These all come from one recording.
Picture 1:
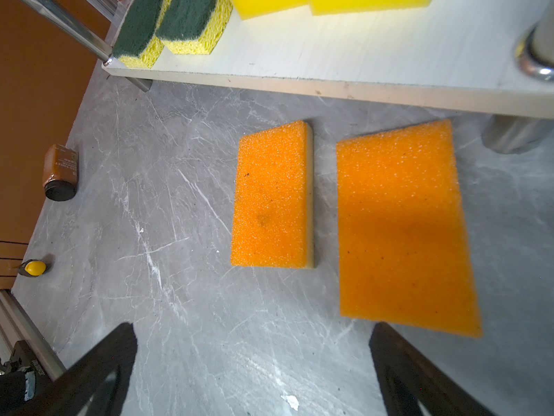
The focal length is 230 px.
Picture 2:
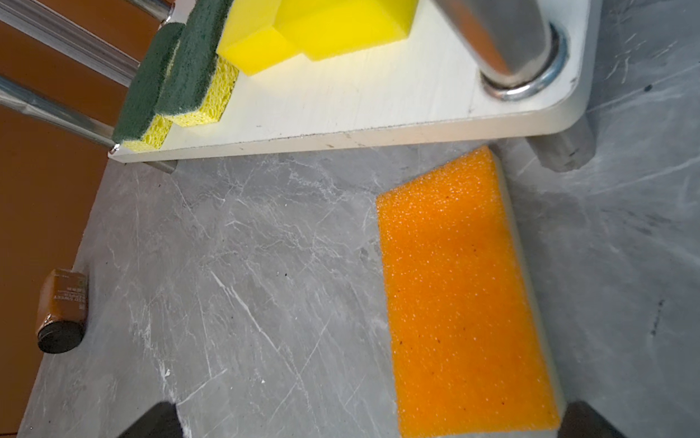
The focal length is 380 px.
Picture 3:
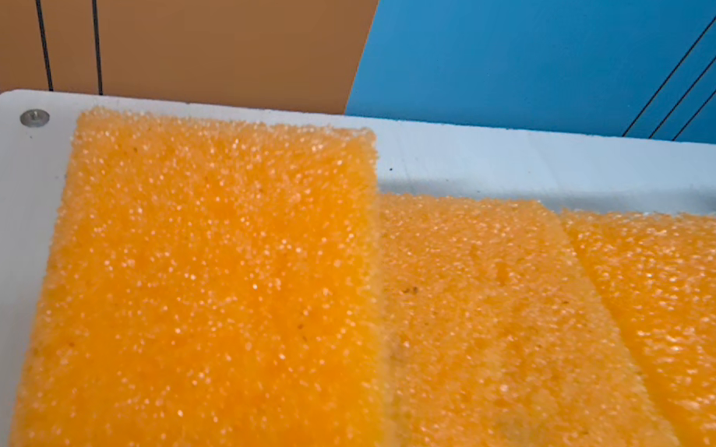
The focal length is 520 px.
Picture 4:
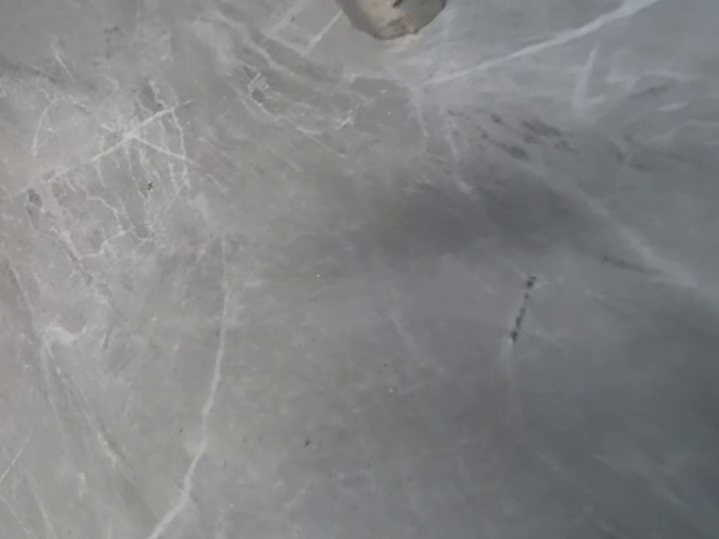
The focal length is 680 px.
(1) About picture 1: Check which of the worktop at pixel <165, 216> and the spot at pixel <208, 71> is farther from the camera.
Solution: The worktop at pixel <165, 216>.
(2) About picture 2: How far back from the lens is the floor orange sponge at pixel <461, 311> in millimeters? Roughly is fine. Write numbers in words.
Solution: One hundred sixty-five millimetres.
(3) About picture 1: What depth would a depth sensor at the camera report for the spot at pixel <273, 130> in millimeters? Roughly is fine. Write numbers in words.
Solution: Two hundred eleven millimetres.
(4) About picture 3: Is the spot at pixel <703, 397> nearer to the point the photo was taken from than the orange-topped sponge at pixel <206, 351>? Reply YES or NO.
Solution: NO.
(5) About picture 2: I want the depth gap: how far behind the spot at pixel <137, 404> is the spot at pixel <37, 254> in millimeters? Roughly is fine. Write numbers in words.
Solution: Two hundred seventy millimetres.
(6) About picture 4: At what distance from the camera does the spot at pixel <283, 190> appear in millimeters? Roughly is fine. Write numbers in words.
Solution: One hundred seventy-one millimetres.
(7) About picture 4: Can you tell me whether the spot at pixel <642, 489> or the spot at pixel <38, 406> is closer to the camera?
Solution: The spot at pixel <642, 489>.
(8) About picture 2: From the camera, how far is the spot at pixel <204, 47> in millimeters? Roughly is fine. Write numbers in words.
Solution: Two hundred seventy-eight millimetres.
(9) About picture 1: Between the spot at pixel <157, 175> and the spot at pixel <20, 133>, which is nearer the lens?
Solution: The spot at pixel <157, 175>.
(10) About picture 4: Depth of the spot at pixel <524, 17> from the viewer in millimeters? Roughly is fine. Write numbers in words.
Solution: One hundred fifty-five millimetres.
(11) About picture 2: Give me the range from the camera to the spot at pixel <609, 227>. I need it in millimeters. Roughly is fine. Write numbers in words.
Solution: One hundred fifty-two millimetres.
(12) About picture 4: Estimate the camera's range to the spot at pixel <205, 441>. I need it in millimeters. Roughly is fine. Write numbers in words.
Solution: One hundred sixty-nine millimetres.
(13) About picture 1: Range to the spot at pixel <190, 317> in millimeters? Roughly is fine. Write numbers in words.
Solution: Two hundred thirty millimetres.
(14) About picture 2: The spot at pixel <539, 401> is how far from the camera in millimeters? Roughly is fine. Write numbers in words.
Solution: One hundred thirty-six millimetres.
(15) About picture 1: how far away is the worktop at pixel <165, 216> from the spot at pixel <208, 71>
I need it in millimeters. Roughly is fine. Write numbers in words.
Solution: One hundred sixty-eight millimetres.
